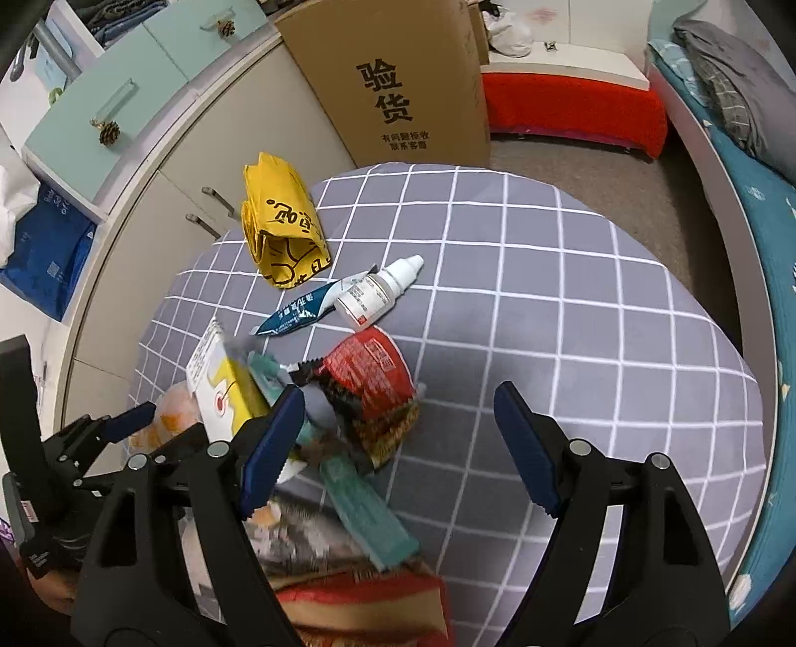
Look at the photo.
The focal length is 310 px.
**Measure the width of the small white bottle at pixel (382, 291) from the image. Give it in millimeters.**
About 22 millimeters.

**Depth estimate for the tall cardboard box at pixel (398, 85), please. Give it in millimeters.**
Somewhere near 670 millimeters.

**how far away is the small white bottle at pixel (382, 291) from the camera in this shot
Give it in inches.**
Around 6.8 inches.

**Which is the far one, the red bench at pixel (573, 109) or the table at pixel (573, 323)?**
The red bench lies farther out.

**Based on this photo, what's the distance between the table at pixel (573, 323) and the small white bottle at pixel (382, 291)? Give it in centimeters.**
That's roughly 11.0 centimeters.

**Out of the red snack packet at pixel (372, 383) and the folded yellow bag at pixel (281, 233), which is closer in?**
The red snack packet is in front.

